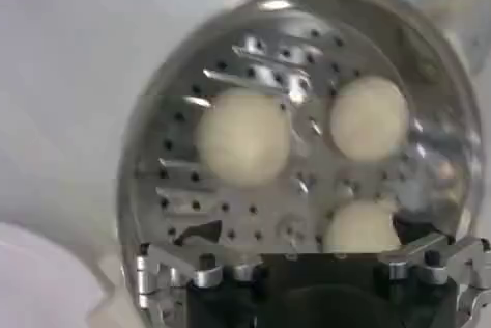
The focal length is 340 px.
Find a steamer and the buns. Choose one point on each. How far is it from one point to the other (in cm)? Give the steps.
Steamer: pixel (146, 185), depth ~ 26.2 cm
Buns: pixel (246, 135), depth ~ 23.9 cm
Offset in the image plane ~ 8.8 cm
Depth offset = 26.2 - 23.9 = 2.3 cm
Distance = sqrt(offset in the image plane**2 + depth offset**2) = sqrt(8.8**2 + 2.3**2) = 9.1 cm
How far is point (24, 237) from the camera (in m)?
0.34
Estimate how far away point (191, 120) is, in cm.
27.0
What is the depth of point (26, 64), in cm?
34.6
